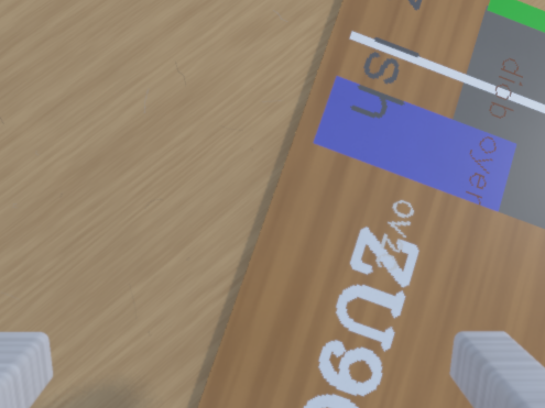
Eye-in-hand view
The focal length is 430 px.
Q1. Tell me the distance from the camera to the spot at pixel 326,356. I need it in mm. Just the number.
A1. 155

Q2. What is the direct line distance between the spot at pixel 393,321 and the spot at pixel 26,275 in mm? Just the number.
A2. 133

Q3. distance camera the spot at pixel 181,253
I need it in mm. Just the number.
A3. 157

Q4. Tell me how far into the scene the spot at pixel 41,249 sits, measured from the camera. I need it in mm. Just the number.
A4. 153

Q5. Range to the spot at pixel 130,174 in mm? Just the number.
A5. 160

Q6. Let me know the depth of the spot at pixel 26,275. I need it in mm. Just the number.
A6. 151

